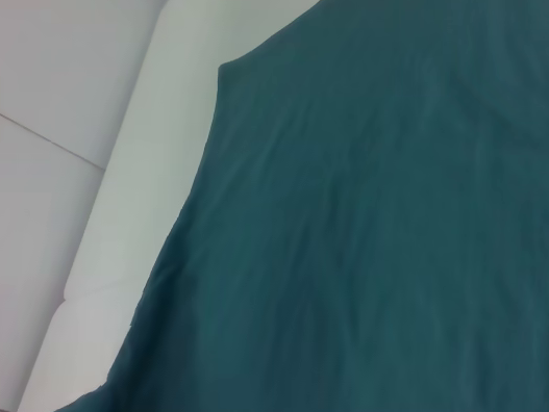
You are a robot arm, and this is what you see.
Q1. Work out how far the spot at 70,2 is from the camera's viewpoint. Use a full sentence.
A1. From the viewpoint of this photo, the spot at 70,2 is 1.039 metres away.

Q2. Please identify which of the spot at 545,45 and the spot at 397,120 is nearest the camera. Use a full sentence.
A2. Depth-wise, of the spot at 545,45 and the spot at 397,120, the nearer is the spot at 545,45.

Q3. Give an estimate of the distance between the spot at 11,250 and the spot at 70,2. Use a full sentence.
A3. Going straight from the spot at 11,250 to the spot at 70,2 covers 0.431 metres.

Q4. What's the distance from my viewpoint to the spot at 205,400? Use a full sentence.
A4. The spot at 205,400 appears at a camera distance of 0.509 metres.

